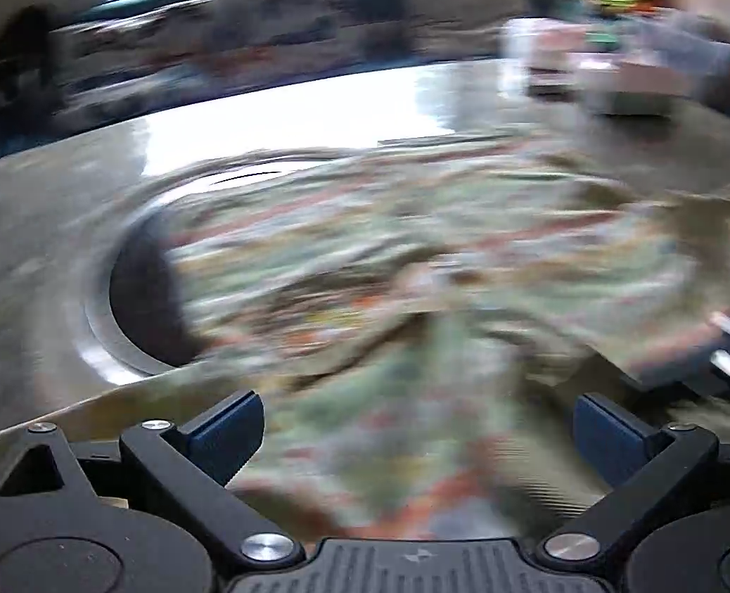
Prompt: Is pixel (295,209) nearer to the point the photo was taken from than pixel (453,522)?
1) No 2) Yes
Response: 1

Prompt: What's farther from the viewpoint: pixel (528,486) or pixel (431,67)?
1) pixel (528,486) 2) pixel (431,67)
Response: 2

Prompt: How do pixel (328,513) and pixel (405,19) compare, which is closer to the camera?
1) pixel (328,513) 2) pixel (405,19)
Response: 1

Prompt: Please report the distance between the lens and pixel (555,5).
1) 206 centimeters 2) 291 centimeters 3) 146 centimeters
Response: 1

